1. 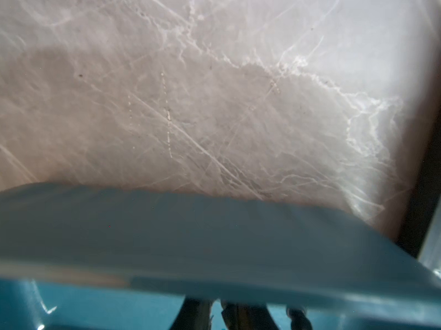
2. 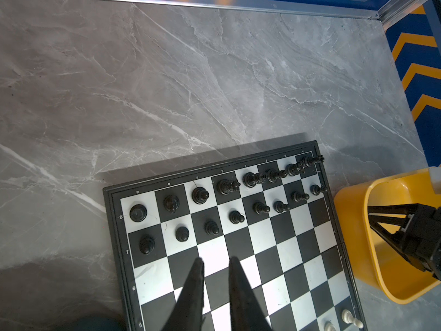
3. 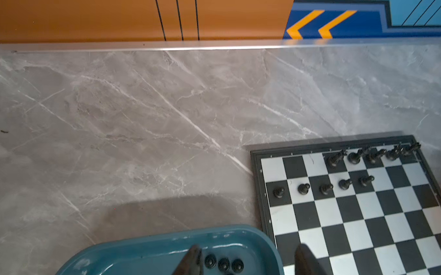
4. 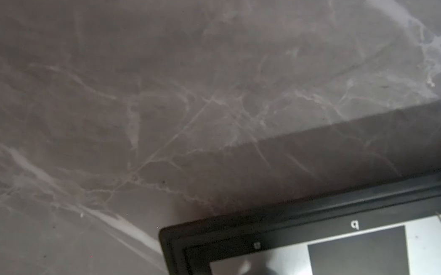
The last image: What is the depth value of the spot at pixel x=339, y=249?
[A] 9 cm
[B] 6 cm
A
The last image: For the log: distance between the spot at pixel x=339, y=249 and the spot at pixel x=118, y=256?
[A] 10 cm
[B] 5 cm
A
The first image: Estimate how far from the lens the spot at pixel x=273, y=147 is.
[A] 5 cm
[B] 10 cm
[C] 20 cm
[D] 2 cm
B
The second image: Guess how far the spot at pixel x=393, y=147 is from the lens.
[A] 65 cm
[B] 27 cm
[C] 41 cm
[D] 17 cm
C
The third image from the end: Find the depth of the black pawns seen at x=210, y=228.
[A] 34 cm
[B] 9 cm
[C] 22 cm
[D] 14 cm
C
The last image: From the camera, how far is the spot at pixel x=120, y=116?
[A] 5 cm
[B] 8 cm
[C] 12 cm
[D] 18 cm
C
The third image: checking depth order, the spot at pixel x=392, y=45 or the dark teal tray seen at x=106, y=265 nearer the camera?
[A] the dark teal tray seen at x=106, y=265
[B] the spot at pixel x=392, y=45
A
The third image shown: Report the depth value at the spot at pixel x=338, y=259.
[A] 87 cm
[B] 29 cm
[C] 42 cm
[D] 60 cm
B
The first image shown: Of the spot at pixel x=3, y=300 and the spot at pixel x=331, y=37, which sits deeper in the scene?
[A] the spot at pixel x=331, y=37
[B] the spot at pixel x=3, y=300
B
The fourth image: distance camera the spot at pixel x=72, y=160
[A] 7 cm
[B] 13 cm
B
